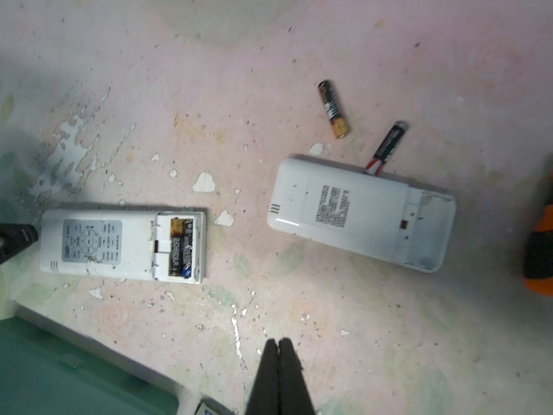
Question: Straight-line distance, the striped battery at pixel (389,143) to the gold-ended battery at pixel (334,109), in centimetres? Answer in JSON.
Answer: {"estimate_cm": 4.8}

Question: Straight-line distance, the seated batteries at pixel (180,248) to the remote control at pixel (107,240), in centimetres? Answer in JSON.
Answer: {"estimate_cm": 6.8}

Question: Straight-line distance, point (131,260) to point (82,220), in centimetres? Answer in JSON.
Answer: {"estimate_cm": 6.3}

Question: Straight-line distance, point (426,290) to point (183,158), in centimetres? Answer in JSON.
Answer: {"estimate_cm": 22.2}

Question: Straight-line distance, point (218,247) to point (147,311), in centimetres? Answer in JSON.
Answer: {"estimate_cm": 8.7}

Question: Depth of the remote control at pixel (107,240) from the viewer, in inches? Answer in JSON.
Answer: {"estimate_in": 7.9}

